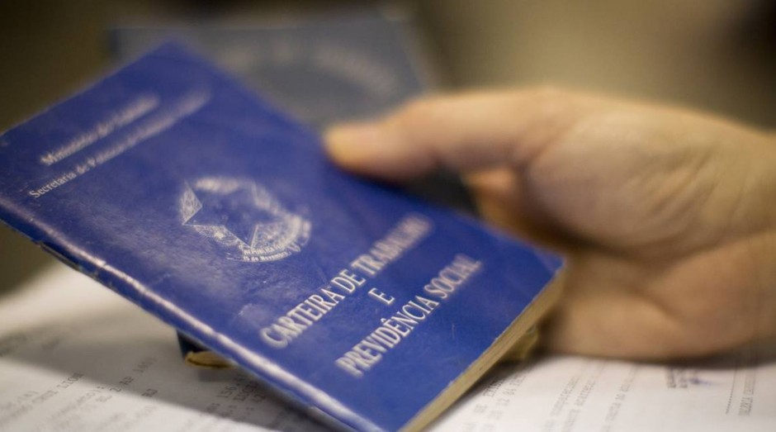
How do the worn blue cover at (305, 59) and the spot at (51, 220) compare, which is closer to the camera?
The spot at (51, 220).
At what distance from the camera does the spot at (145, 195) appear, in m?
0.222 m.
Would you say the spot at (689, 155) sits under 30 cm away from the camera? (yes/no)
Yes.
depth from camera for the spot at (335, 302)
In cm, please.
21.6 cm.
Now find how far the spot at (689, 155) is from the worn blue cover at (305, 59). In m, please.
0.121 m.
